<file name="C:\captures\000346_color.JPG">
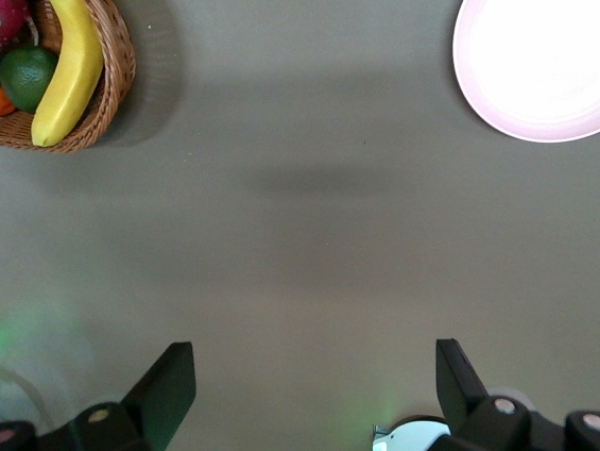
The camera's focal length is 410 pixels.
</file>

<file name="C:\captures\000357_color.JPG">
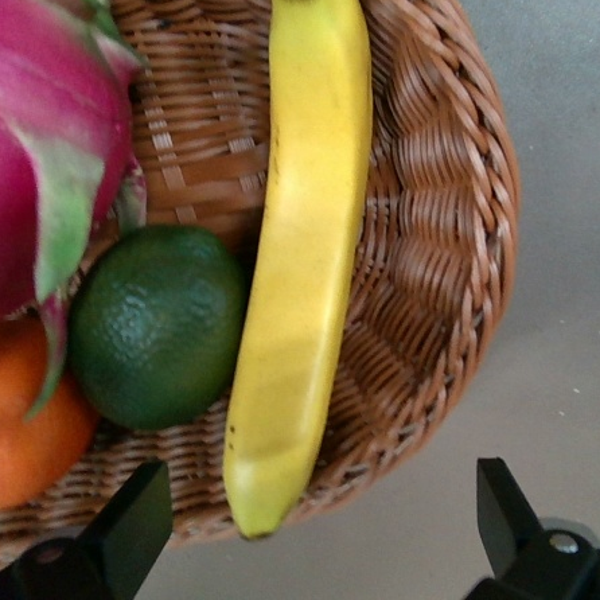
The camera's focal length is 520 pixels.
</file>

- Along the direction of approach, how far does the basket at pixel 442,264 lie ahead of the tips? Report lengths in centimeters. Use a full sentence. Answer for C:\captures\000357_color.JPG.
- Along where the gripper points, the separation between its tips and the basket at pixel 442,264 is 3.5 centimeters.
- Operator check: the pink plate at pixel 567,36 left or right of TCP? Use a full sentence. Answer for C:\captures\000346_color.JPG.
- For alignment with the pink plate at pixel 567,36, the direction of travel is right.
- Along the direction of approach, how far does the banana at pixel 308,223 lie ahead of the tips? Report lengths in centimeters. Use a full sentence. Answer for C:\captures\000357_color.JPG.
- Measured along the approach axis, the fingertips are short of the banana at pixel 308,223 by 2.8 centimeters.
